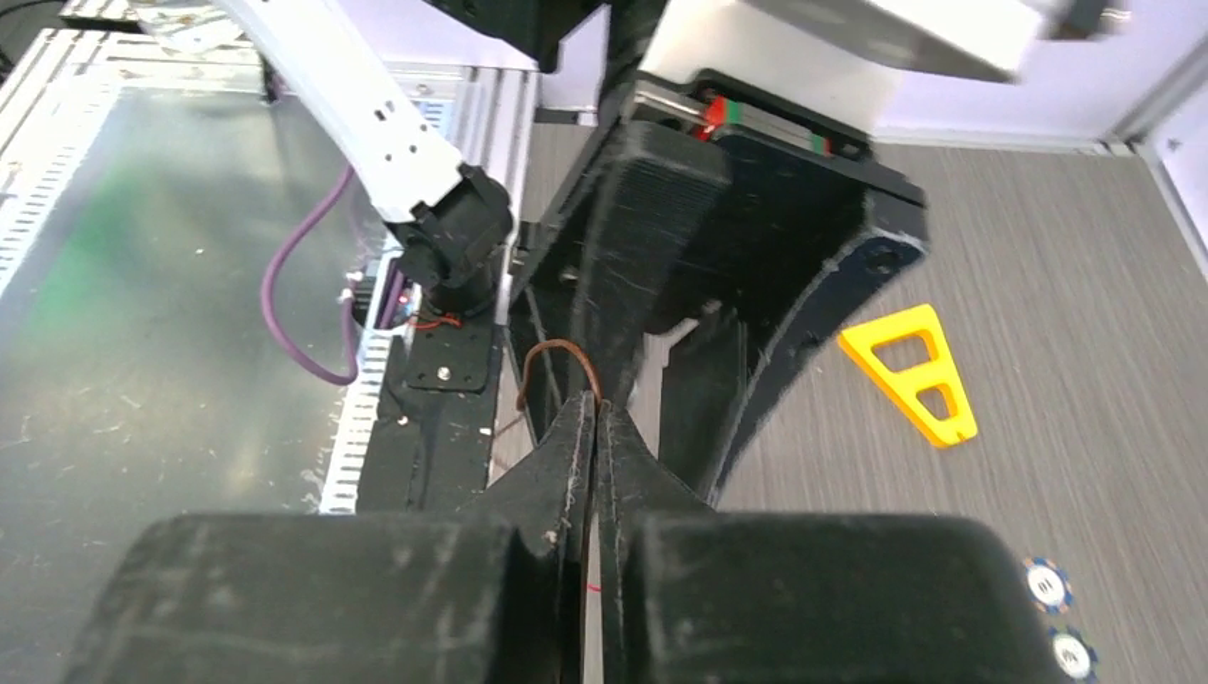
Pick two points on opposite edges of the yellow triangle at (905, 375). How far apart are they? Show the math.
Physical span ≈ 11.9 cm
Endpoints: (883, 316), (930, 442)
Span in pixels = √((930 − 883)² + (442 − 316)²) = 134 px
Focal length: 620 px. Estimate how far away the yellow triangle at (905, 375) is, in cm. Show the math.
Depth = focal length × physical span / span in pixels = 620 × 11.9 / 134 = 55.1 cm
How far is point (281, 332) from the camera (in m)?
0.552
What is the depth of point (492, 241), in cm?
47.9
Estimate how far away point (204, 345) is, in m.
0.547
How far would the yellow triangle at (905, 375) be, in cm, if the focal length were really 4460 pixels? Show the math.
Depth = focal length × physical span / span in pixels = 4460 × 11.9 / 134 = 396.1 cm
